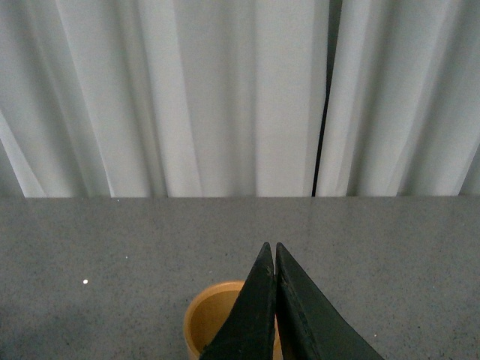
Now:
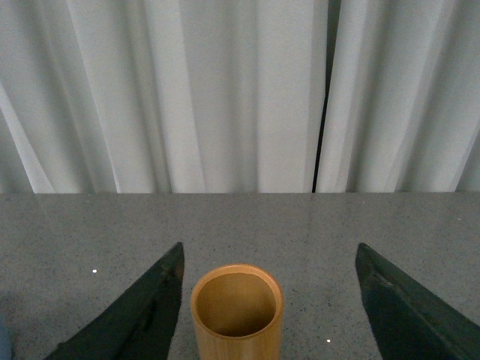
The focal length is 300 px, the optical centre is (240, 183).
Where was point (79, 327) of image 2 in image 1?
[67, 343]
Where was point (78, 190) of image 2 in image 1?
[70, 194]
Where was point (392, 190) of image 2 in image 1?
[394, 194]
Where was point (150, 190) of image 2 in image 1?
[145, 194]
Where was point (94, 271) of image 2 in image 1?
[85, 281]
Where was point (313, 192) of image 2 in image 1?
[312, 196]
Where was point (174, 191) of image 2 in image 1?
[170, 195]
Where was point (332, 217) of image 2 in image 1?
[333, 223]
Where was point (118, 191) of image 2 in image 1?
[112, 195]
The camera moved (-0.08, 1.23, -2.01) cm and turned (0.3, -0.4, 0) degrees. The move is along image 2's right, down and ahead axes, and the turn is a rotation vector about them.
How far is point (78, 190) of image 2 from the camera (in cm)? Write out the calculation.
In image 1: (70, 194)
Lens distortion: small
With the camera's turn undone = (70, 194) rotated by (-0.3, 0.4, 0) degrees = (73, 196)
Disparity in y = 196 - 190 = 6 px, too small to triangulate
Depth ~ 69.4 cm
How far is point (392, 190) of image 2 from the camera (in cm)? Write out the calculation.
In image 1: (394, 194)
Lens distortion: small
With the camera's turn undone = (394, 194) rotated by (-0.3, 0.4, 0) degrees = (397, 196)
Disparity in y = 196 - 190 = 6 px, too small to triangulate
Depth ~ 66.9 cm
